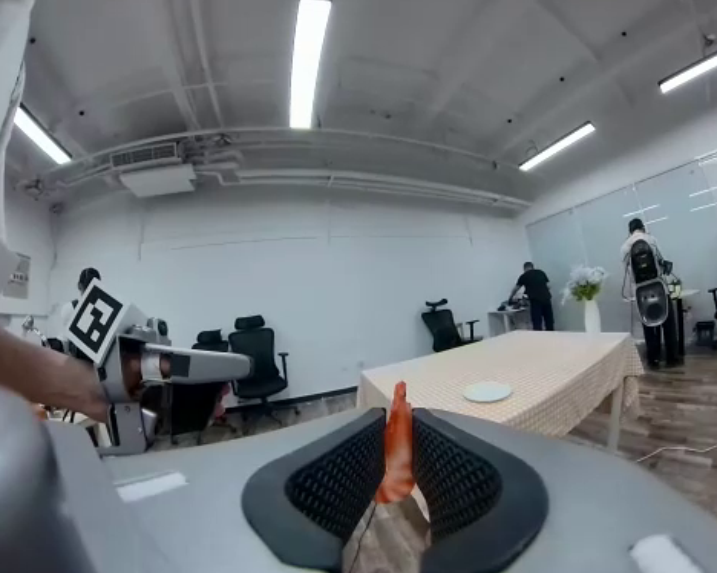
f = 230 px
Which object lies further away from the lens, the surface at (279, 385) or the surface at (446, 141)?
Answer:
the surface at (446, 141)
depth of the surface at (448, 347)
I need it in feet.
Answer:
9.6 feet
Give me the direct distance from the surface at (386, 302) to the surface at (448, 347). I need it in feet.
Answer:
3.4 feet
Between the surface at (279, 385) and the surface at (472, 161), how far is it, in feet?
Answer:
13.7 feet
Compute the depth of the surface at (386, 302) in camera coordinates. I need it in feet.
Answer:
10.4 feet
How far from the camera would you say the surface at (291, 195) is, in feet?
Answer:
10.2 feet
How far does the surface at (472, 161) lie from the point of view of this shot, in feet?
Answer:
10.6 feet
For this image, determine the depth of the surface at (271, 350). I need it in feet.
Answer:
8.4 feet
